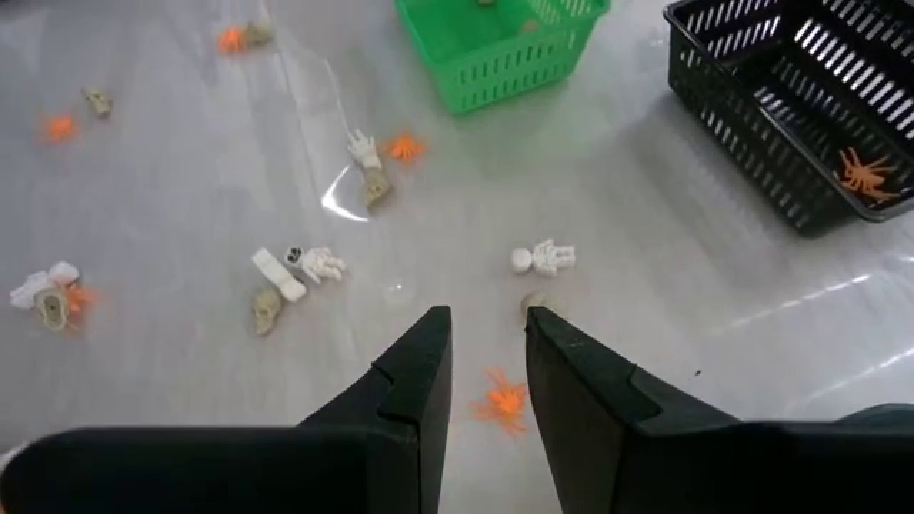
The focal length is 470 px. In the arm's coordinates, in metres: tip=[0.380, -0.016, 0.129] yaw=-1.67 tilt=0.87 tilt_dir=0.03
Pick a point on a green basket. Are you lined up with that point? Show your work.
Green basket: pixel (500, 49)
Where the gripper would land, going straight down: (517, 423)
Error right in the image ≈ 0.005 m (as if seen from straight overhead; perspective puts the point's pixel left of the landing spot)
Error up in the image ≈ 0.192 m
Image right, in the arm's axes = (cos(yaw), sin(yaw)) = (cos(-1.67), sin(-1.67)) = (-0.099, -0.995)
Image up, in the arm's axes = (-sin(yaw), cos(yaw)) = (0.995, -0.099)
Move = error right × image right + error up × image up = 0.005 × (-0.099, -0.995) + 0.192 × (0.995, -0.099) = (0.191, -0.024) m
Goal = tip + move = (0.380, -0.016) + (0.191, -0.024) = (0.571, -0.040) m
Length of the move = √(0.191² + (-0.024)²) = 0.193 m
Lined up (within 0.02 m)? 0.193 ≥ 0.02, so no
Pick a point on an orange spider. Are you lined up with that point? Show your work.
Orange spider: pixel (506, 397)
Where the gripper would land, going straight down: (517, 423)
Error right in the image ≈ -0.005 m
Error up in the image ≈ 0.013 m
Image right, in the arm's axes = (cos(yaw), sin(yaw)) = (cos(-1.67), sin(-1.67)) = (-0.099, -0.995)
Image up, in the arm's axes = (-sin(yaw), cos(yaw)) = (0.995, -0.099)
Move = error right × image right + error up × image up = -0.005 × (-0.099, -0.995) + 0.013 × (0.995, -0.099) = (0.013, 0.004) m
Goal = tip + move = (0.380, -0.016) + (0.013, 0.004) = (0.393, -0.012) m
Length of the move = √(0.013² + 0.004²) = 0.014 m
Lined up (within 0.02 m)? 0.014 < 0.02, so yes
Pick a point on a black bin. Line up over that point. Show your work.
Black bin: pixel (791, 69)
Where the gripper would land, going straight down: (517, 423)
Error right in the image ≈ 0.189 m
Error up in the image ≈ 0.211 m
Image right, in the arm's axes = (cos(yaw), sin(yaw)) = (cos(-1.67), sin(-1.67)) = (-0.099, -0.995)
Image up, in the arm's axes = (-sin(yaw), cos(yaw)) = (0.995, -0.099)
Move = error right × image right + error up × image up = 0.189 × (-0.099, -0.995) + 0.211 × (0.995, -0.099) = (0.191, -0.209) m
Goal = tip + move = (0.380, -0.016) + (0.191, -0.209) = (0.571, -0.225) m
Length of the move = √(0.191² + (-0.209)²) = 0.283 m
Lined up to begin with (within 0.02 m)? 0.283 ≥ 0.02, so no
